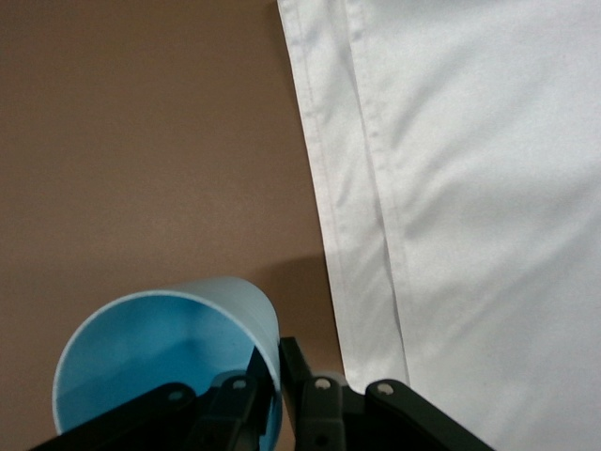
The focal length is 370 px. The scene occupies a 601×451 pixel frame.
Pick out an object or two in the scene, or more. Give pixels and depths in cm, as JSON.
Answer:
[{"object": "blue cup", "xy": [170, 361], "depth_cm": 19.1}]

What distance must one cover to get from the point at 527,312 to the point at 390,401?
0.186 meters

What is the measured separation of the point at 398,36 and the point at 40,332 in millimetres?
336

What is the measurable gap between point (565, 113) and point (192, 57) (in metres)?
0.256

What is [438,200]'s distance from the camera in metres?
0.246

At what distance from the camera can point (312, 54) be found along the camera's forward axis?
0.248m

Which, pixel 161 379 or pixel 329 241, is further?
pixel 329 241

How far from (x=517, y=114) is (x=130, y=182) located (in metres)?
0.273

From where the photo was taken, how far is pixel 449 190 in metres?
0.245

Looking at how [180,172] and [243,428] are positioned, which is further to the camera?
[180,172]

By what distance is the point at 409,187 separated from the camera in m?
0.247

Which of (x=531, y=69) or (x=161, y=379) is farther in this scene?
(x=531, y=69)

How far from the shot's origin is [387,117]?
246 mm

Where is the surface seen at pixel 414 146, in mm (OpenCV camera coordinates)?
(75, -56, 245)

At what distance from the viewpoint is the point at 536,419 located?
24.6 centimetres

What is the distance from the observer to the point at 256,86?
9.97 inches

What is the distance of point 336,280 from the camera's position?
0.254 m

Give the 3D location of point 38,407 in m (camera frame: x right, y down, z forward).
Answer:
(-0.202, 0.136, 0.276)
